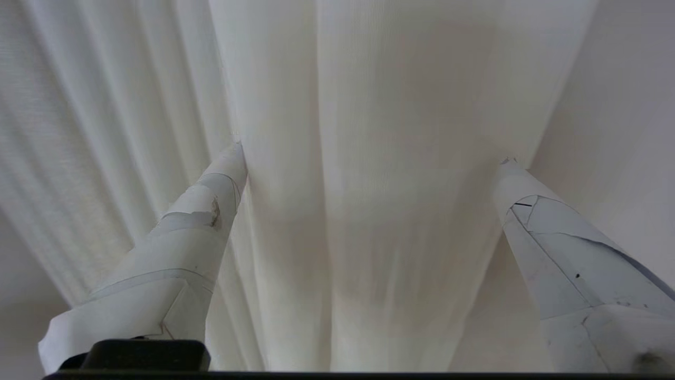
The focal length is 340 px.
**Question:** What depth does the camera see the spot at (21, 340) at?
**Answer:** ~59.5 cm

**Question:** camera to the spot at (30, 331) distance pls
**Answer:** ~58.9 cm

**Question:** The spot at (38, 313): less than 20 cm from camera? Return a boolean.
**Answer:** false

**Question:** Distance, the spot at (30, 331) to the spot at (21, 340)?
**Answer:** ~2.6 cm

